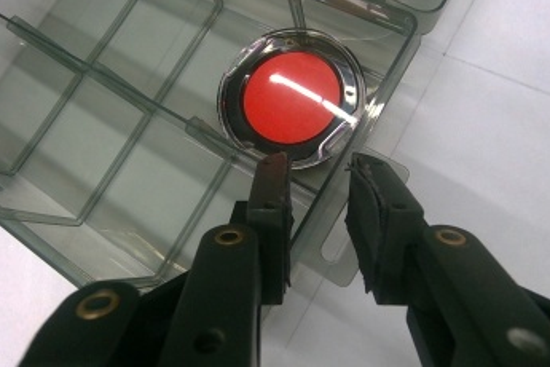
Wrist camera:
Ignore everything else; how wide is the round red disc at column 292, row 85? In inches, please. My estimate is 1.5 in.
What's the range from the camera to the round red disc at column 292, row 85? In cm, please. Depth: 13.9 cm.
